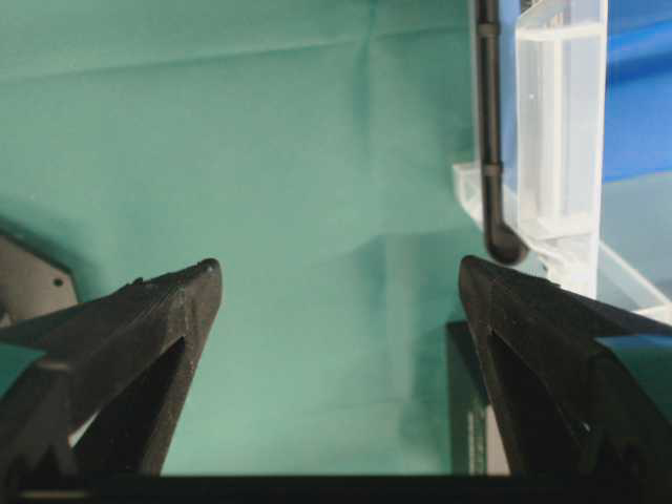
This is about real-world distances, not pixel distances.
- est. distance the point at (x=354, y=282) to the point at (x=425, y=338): 2.6 inches
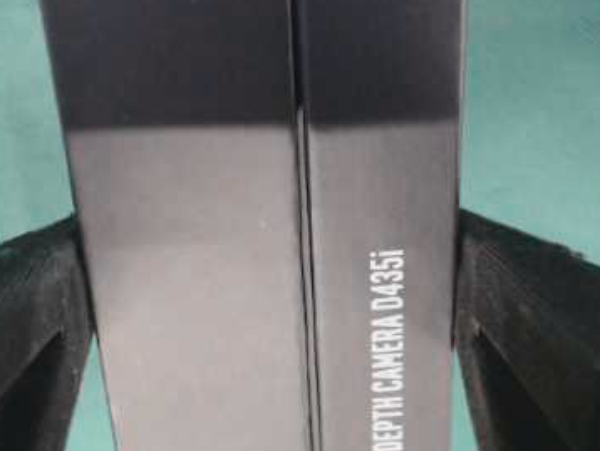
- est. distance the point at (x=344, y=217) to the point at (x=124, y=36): 1.6 inches
